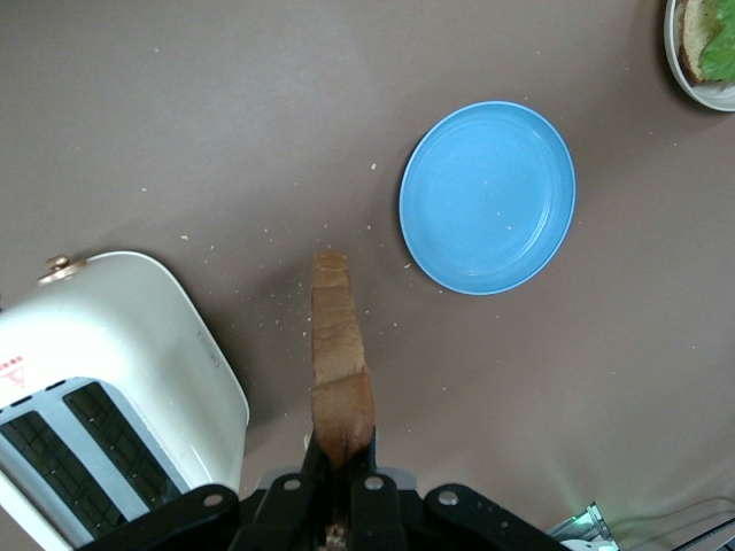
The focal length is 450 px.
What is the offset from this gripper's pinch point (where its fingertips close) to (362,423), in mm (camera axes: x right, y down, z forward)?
(8, -19, -30)

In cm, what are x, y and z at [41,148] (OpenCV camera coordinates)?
(-28.4, -11.3, 38.0)

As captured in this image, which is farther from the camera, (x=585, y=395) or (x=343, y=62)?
(x=585, y=395)

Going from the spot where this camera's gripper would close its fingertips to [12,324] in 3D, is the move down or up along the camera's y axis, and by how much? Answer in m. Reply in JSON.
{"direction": "up", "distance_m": 0.035}

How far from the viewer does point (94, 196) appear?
39.8 centimetres

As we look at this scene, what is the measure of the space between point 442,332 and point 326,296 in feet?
1.157

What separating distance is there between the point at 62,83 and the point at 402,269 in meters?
0.350

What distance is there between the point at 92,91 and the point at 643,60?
1.810 feet

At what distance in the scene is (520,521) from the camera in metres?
0.101

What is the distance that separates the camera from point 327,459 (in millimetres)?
137

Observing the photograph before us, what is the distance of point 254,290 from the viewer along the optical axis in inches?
17.84

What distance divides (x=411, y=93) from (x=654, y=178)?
315 mm

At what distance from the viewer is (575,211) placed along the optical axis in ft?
1.680

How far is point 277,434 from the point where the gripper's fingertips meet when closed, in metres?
0.368

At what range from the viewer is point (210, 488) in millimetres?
111

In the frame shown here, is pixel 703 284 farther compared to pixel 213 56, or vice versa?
pixel 703 284

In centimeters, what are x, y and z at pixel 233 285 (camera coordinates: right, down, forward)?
(-13.8, 0.5, 44.7)

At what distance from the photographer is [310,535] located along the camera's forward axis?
0.376 ft

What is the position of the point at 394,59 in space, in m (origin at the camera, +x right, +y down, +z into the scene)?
(0.022, -0.212, 0.425)

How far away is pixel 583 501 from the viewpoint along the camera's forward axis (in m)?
0.638

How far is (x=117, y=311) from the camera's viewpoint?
29.9 centimetres

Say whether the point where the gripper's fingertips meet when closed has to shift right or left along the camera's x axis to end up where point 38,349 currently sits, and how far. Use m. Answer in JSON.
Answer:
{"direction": "left", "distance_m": 0.193}

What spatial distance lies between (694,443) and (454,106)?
613 millimetres

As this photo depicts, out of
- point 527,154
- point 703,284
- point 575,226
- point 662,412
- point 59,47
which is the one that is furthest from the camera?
point 662,412

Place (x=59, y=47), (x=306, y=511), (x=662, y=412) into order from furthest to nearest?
(x=662, y=412), (x=59, y=47), (x=306, y=511)

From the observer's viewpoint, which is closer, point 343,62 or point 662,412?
point 343,62

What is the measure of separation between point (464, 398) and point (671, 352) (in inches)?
11.93
